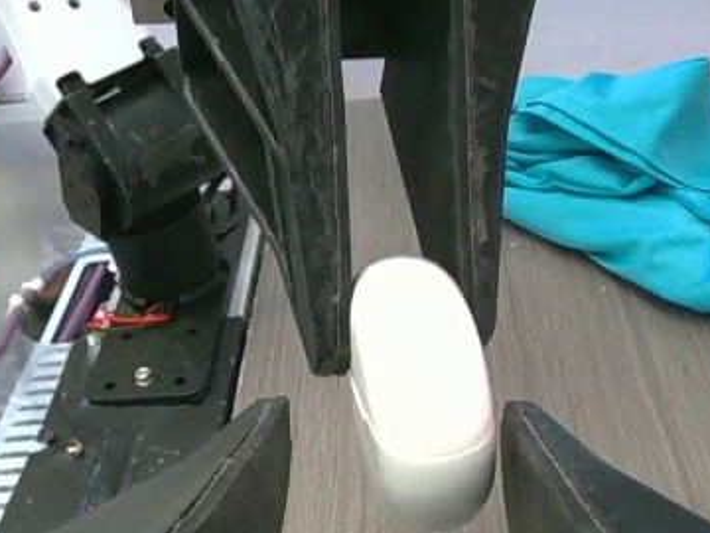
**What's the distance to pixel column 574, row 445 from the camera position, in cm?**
It's about 11.3 centimetres away.

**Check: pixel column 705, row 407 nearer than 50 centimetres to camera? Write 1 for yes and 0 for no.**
1

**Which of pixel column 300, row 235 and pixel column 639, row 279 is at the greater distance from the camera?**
I think pixel column 639, row 279.

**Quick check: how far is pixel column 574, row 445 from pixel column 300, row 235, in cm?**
Roughly 5.6 centimetres in a straight line.

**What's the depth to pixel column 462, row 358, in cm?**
Somewhere near 12.1 centimetres.

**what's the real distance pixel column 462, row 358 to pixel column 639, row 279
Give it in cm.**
They're about 35.1 centimetres apart.

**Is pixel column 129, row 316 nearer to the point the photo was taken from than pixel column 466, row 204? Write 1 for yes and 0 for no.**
0

